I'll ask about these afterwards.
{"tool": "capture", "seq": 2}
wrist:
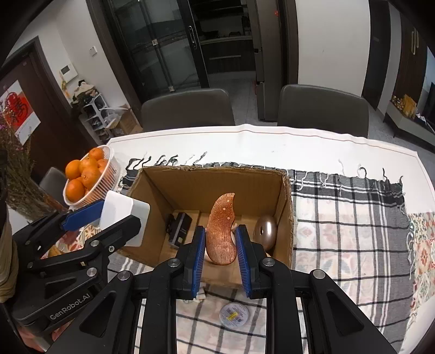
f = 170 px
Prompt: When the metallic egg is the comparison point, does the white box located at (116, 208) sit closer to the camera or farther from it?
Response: closer

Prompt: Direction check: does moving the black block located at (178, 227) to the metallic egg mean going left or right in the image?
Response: right

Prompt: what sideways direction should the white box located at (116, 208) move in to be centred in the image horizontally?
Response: right

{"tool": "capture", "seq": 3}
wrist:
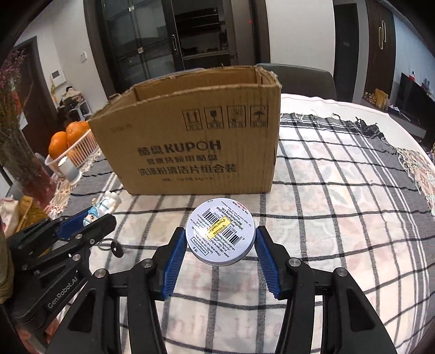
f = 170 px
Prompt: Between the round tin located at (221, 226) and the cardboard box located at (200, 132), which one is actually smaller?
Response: the round tin

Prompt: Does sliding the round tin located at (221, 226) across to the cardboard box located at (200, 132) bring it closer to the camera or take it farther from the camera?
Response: farther

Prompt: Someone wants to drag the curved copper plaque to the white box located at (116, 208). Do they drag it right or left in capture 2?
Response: left

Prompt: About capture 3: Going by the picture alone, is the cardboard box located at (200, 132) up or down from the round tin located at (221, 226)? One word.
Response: up

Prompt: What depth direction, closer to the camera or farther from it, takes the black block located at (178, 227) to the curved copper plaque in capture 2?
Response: closer

